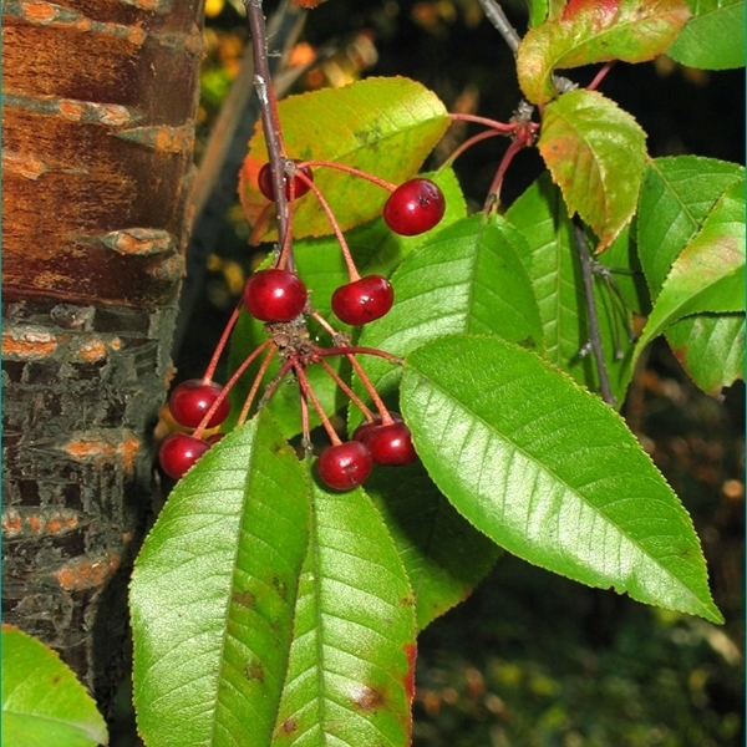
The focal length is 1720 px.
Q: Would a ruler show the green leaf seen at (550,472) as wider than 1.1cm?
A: yep
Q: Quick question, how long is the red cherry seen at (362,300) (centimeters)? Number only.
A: 1.0
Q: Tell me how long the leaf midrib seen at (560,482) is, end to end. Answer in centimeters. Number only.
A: 5.9
